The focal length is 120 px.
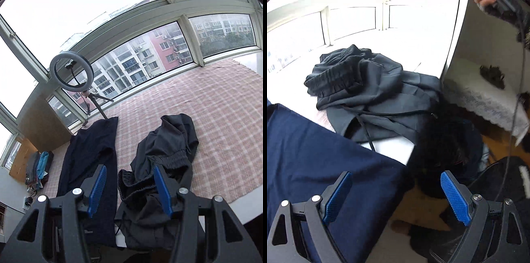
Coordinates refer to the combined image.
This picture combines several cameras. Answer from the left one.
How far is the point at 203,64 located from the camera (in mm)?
541

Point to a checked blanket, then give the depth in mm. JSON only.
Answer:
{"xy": [230, 121], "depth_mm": 305}

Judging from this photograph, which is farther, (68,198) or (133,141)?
(133,141)

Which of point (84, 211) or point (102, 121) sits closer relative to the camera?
point (84, 211)

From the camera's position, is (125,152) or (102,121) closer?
(125,152)

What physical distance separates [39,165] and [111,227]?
71.1cm

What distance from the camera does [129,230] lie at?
0.264 meters

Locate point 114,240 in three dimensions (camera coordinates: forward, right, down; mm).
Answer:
(265, -48, 326)

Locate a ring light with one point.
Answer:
(72, 69)

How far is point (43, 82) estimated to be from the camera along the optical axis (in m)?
0.593

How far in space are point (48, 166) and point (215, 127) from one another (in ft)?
3.341

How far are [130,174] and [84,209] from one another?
310mm

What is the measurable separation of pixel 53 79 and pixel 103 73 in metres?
0.303

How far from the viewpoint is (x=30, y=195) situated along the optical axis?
71.1 centimetres

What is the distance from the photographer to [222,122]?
323mm

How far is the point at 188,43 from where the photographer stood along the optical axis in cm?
49.8

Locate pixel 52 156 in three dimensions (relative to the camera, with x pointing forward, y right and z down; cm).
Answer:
(83.3, -62.1, 19.5)

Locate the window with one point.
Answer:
(139, 61)

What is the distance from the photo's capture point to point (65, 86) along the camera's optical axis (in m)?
0.570

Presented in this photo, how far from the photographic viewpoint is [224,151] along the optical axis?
0.892 feet
